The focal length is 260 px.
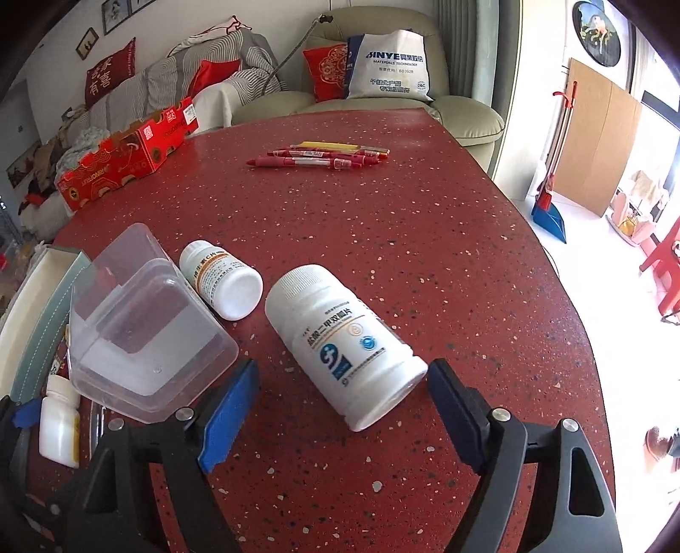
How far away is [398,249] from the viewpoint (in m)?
0.177

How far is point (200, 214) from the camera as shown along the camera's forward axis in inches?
8.93

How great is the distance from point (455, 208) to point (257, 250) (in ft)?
0.548

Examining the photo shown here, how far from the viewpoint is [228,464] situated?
98 millimetres

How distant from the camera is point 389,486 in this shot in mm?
91

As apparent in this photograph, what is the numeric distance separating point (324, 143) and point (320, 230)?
0.162m

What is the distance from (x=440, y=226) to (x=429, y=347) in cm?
10.4

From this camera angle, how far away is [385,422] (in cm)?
11.1

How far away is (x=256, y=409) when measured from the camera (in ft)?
0.383

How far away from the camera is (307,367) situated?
0.343 ft

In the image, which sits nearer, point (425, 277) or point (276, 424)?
point (276, 424)

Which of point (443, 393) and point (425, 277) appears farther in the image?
point (425, 277)

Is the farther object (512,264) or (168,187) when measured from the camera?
(168,187)

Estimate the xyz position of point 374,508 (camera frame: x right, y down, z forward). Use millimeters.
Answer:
(14, 95, 85)

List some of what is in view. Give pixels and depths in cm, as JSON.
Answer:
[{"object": "blue-logo bottle", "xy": [344, 344], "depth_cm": 9.5}]

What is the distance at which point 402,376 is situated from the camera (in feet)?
0.289

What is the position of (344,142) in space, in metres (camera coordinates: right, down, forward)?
(0.003, -0.197, 0.307)

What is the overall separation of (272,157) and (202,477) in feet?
0.993
